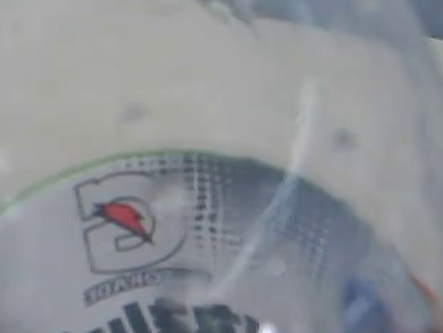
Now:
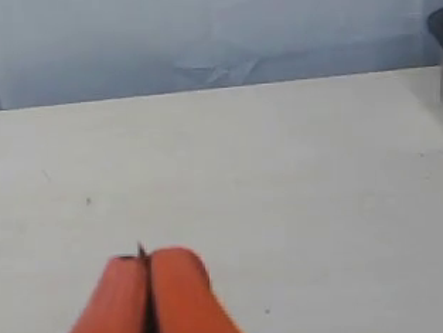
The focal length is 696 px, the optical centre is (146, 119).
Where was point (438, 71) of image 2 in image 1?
out of view
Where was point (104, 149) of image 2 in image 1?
[368, 116]
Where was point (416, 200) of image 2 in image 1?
out of view
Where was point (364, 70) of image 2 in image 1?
out of view
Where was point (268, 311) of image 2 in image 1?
out of view
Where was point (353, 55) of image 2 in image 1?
out of view
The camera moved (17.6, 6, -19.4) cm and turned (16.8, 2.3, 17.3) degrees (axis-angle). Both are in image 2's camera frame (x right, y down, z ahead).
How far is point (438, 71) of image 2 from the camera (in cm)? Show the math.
Same point in image 1: out of view, so can't triangulate
Estimated depth ≈ 68.8 cm
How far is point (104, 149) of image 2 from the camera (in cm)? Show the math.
Same point in image 1: (368, 116)
Lens distortion: small
Corrected for the turn = (368, 116) rotated by (-16.8, -2.3, -17.3) degrees = (364, 257)
Shift in x = 364 − 104 = 260 px
Pixels from centre = 364 − 146 = 218 px
Depth = (focal length × move right − pixels from centre × move ahead) / shift = (696 × 17.6 − 218 × (-19.4)) / 260 = (12249.6 − (-4229.2)) / 260 = 16478.8 / 260 = 63.4 cm
